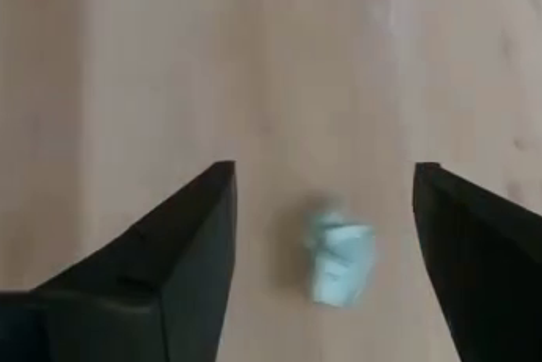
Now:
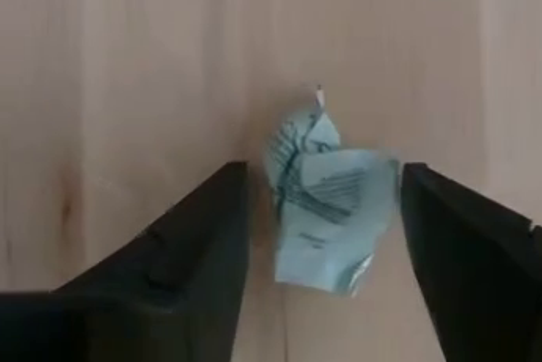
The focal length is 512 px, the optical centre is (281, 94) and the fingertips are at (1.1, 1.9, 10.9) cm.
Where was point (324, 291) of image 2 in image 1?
[338, 307]
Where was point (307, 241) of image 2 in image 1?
[330, 277]
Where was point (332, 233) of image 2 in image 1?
[343, 272]
